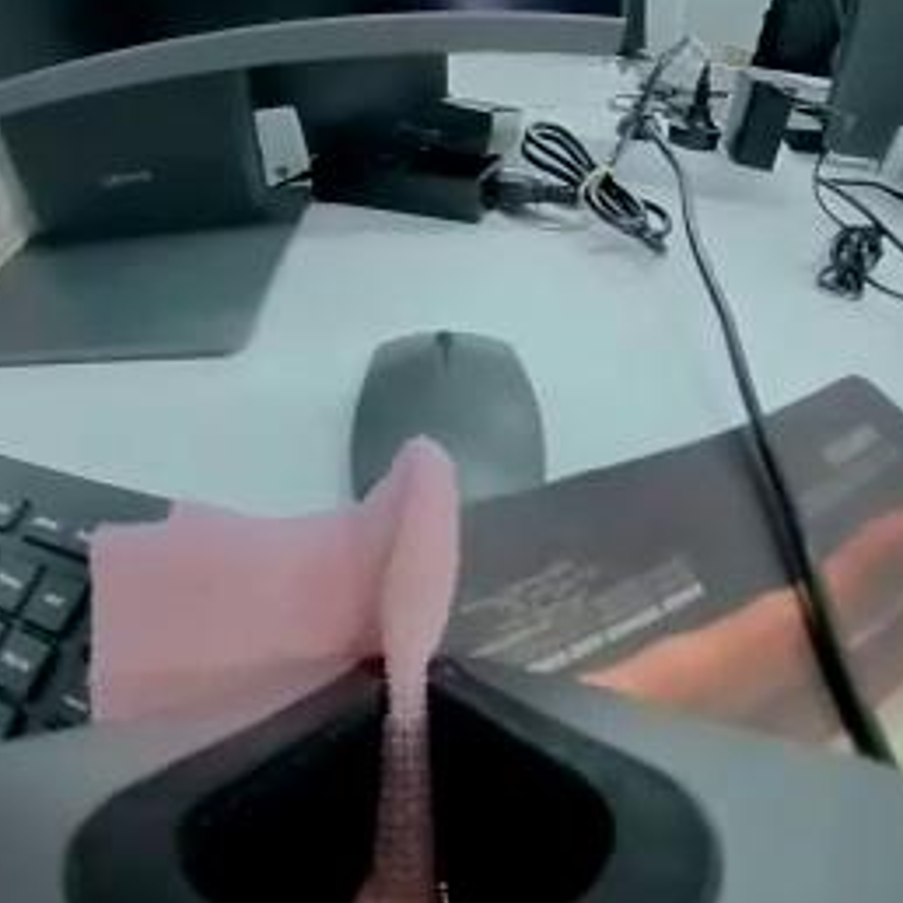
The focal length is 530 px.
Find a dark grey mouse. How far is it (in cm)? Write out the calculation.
Pixel: (449, 414)
Endpoints: (355, 416), (540, 416)
Size in the image = 540 − 355 = 185 px
Physical size ≈ 5.8 cm
Distance from the camera = focal length × physical size / size in the image = 530 × 5.8 / 185 = 16.6 cm
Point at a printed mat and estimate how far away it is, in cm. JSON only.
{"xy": [852, 600], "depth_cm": 12.9}
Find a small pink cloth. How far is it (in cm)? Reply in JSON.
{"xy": [250, 600], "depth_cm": 11.9}
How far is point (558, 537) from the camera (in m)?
0.140
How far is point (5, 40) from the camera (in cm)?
18.2
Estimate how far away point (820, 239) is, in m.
0.309
